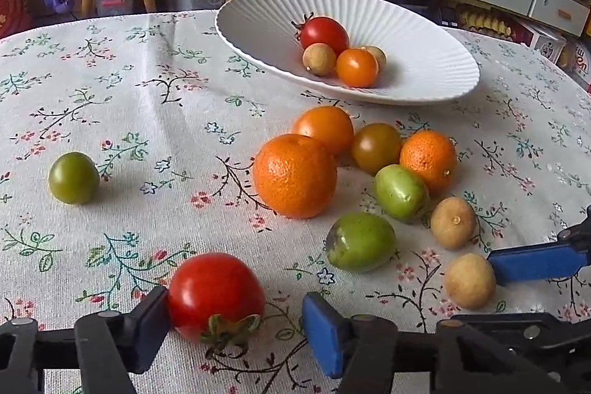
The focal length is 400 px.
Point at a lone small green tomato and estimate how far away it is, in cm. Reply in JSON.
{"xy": [73, 178], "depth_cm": 19.1}
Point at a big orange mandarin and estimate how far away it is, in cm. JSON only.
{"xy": [295, 175], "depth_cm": 18.3}
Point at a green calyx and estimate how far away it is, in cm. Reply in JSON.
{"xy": [230, 328], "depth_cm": 13.6}
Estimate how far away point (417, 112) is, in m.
0.28
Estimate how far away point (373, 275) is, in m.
0.18
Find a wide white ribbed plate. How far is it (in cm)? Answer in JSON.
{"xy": [409, 28], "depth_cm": 32.3}
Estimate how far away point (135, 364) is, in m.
0.10
